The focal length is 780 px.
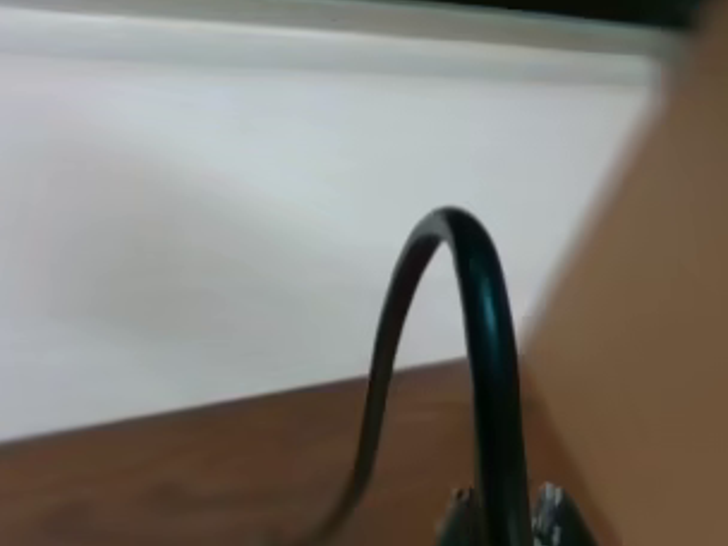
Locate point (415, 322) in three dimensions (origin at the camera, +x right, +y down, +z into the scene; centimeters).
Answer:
(5.3, 4.8, 75.9)

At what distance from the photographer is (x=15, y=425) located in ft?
2.13

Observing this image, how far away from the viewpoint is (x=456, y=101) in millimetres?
577

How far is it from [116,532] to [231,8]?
0.41m

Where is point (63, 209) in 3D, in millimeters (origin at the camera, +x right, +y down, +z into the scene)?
(-183, -39, 524)

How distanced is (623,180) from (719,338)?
0.17 m

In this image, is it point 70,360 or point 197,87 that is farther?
point 70,360

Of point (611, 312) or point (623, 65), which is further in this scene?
point (611, 312)

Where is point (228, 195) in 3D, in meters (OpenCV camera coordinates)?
(-0.090, -0.054, 0.563)

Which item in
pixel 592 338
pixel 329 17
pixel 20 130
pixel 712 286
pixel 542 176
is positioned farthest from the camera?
pixel 592 338

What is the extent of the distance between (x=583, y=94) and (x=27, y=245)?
0.42 m

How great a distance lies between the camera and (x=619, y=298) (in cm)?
69.1

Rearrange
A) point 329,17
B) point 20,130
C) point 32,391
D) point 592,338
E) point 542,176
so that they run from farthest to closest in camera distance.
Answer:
point 592,338 → point 542,176 → point 32,391 → point 329,17 → point 20,130

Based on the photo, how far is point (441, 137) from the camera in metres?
0.60

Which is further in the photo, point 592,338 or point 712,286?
point 592,338

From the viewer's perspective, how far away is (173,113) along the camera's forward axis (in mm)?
502

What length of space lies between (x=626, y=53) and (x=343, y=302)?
1.044ft

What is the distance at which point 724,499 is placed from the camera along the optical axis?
0.60 meters

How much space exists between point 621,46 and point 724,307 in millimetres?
227

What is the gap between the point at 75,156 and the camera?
49.9 cm

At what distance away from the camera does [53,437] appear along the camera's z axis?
679 millimetres

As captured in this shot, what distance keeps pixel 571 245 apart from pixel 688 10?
0.25 metres

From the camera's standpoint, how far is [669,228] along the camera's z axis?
0.62 m
